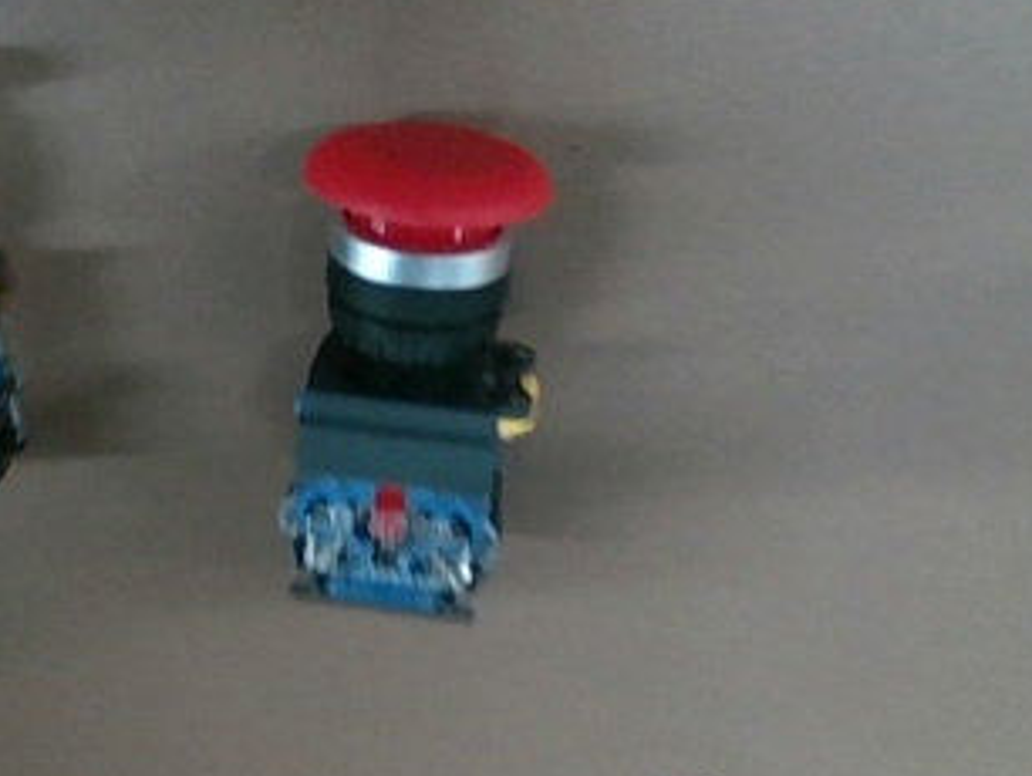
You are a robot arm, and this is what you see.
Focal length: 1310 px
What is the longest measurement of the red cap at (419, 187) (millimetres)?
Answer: 38 millimetres end to end.
